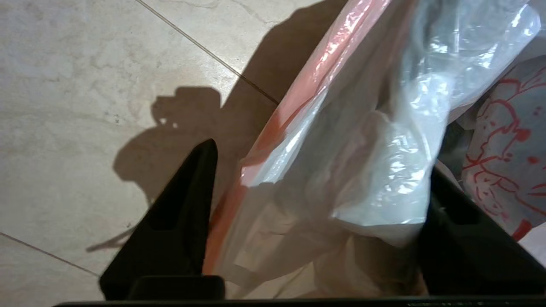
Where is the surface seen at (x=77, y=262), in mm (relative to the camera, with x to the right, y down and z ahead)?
(-242, 130, 341)

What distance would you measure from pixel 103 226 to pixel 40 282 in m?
0.100

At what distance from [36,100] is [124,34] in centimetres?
11.9

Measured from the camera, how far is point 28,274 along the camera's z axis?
0.331 meters

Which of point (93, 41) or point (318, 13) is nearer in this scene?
point (93, 41)

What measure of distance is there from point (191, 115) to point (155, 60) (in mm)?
72

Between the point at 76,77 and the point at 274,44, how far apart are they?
8.87 inches

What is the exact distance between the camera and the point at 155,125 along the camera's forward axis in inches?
12.95

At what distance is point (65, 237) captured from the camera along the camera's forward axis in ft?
1.089

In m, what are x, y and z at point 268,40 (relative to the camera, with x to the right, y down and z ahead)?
(-0.005, -0.143, 0.337)

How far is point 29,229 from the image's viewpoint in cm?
32.2

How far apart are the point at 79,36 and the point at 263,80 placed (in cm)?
20.5

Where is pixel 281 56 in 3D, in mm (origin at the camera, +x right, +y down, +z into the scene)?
(10, -126, 344)

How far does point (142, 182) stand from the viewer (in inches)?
13.31

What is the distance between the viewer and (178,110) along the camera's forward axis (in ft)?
1.086

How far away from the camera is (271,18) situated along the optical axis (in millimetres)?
333

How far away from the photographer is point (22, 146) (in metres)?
0.304

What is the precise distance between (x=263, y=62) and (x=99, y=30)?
0.182 meters

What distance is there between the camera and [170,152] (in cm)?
33.8

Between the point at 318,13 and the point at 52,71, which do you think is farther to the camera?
the point at 318,13
